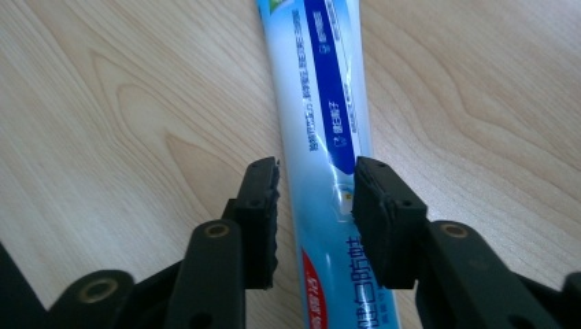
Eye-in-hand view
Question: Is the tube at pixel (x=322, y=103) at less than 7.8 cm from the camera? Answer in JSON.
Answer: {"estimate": false}

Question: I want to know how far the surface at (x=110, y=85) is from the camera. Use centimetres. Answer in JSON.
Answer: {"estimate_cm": 17.2}

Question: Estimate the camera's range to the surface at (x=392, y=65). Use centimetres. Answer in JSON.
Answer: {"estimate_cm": 16.3}

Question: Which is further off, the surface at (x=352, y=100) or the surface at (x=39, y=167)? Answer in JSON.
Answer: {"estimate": "surface at (x=39, y=167)"}

